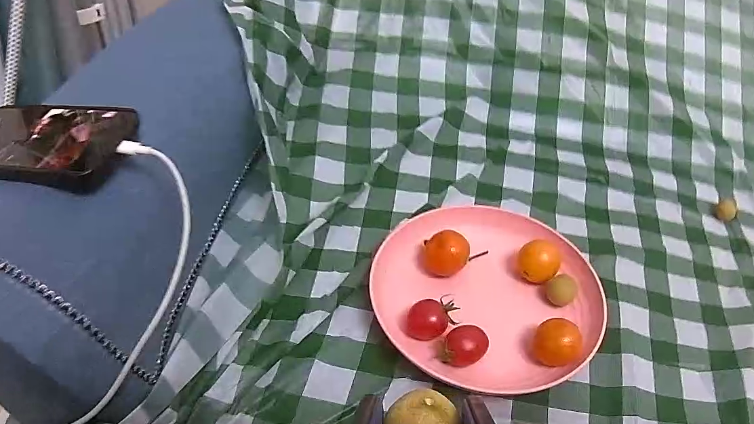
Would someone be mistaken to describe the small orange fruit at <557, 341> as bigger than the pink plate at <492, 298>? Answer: yes
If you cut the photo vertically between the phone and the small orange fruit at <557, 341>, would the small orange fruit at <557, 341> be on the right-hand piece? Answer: yes
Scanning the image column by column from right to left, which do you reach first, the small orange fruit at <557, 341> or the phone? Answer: the small orange fruit
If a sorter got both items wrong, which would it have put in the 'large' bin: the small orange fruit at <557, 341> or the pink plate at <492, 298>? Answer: the small orange fruit
